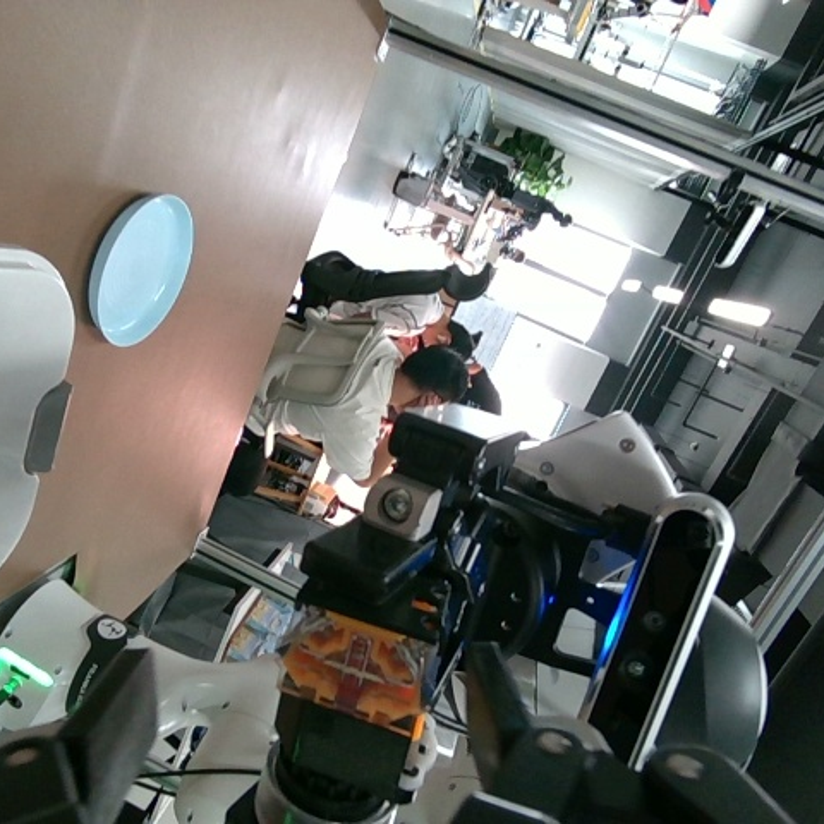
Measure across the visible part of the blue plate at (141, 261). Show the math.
Actual size: about 18.1 cm
Edge pixels: (105, 338), (175, 198)
Size in pixels = sqrt((175 - 105)^2 + (338 - 198)^2) = 157 px
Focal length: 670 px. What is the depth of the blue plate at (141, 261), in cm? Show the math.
Distance = focal length * actual size / size in pixels = 670 * 18.1 / 157 = 77.2 cm
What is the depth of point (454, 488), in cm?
27.6
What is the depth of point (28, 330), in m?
0.390
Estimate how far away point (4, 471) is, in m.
0.418
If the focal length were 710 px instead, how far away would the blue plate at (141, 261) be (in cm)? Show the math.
Distance = focal length * actual size / size in pixels = 710 * 18.1 / 157 = 81.9 cm
